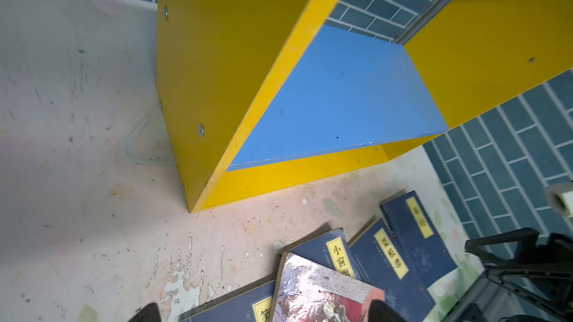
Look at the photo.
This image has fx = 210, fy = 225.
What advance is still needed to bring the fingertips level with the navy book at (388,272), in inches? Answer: about 9.4 inches
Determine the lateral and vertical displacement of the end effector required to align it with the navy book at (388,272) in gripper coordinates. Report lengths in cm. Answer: right by 24.9 centimetres / down by 23.6 centimetres
